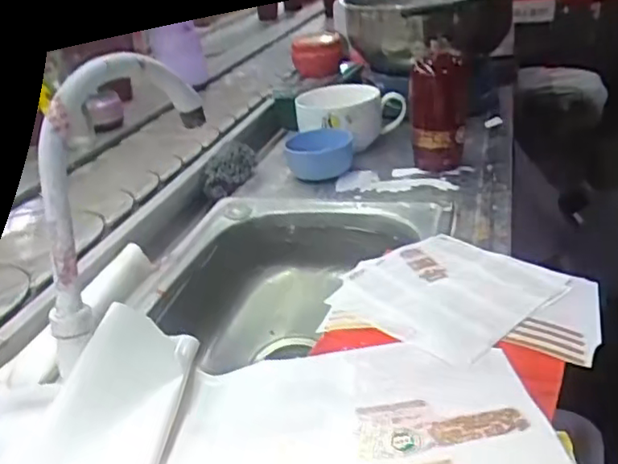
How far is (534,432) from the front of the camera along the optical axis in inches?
17.90

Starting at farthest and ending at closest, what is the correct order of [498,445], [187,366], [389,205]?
[389,205]
[187,366]
[498,445]

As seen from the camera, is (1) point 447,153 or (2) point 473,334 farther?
(1) point 447,153

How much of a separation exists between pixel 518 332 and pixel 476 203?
307mm

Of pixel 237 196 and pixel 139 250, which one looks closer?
pixel 139 250

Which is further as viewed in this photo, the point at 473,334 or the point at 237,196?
the point at 237,196

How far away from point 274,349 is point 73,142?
0.569 meters

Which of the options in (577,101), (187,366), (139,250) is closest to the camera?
(187,366)

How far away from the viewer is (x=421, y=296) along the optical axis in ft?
2.057

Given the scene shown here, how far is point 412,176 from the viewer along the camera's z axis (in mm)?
946

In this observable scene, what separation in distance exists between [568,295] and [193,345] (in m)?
0.370

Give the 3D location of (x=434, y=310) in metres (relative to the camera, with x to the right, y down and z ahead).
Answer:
(0.123, 0.077, 0.598)

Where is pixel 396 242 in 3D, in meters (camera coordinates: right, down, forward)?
(0.118, 0.015, 0.829)

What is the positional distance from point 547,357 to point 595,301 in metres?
0.102

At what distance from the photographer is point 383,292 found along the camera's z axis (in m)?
0.649

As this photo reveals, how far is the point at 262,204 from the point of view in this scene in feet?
2.955

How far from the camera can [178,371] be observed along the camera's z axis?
0.522 metres

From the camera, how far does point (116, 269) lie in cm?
72.5

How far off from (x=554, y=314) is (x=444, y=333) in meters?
0.112

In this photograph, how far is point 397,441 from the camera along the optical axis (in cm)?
46.1

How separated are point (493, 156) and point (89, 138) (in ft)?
2.257

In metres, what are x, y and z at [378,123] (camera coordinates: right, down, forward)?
(0.122, -0.190, 1.074)

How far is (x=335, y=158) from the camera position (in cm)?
96.2
